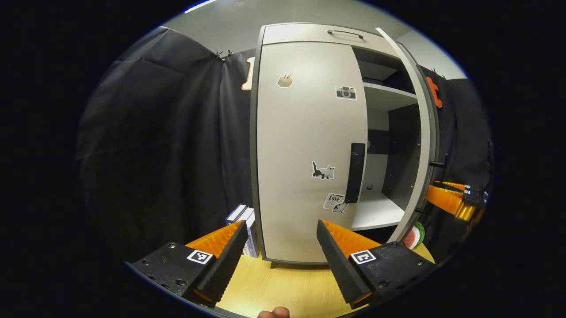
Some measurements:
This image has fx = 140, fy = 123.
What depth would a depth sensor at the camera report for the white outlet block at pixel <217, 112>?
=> not found
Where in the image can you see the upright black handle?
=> <355, 172>
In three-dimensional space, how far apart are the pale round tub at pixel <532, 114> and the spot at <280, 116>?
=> not in view
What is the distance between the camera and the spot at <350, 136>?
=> 28.9 centimeters
